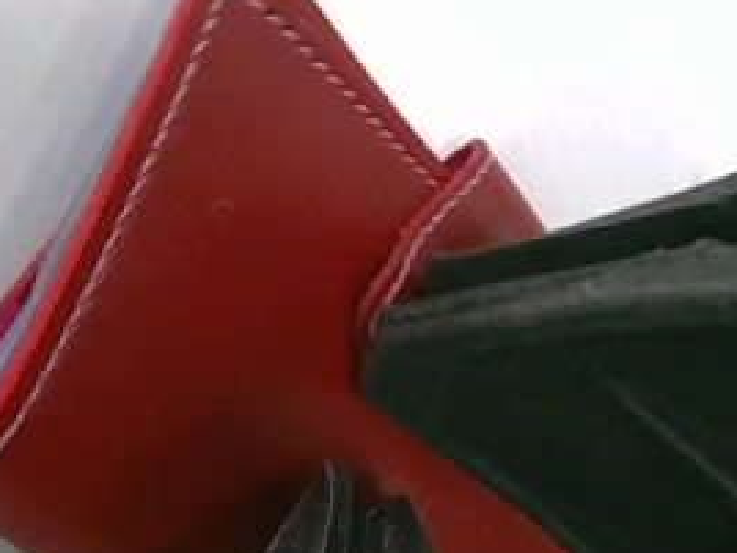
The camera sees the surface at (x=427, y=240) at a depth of 14.8 cm.
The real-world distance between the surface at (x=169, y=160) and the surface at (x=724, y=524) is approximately 7.4 cm.
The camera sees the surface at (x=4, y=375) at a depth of 11.7 cm.
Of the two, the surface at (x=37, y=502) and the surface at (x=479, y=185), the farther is the surface at (x=479, y=185).
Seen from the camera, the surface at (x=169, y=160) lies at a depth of 12.5 cm.
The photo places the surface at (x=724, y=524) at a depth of 11.1 cm.
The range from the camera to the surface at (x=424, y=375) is 13.0 cm.
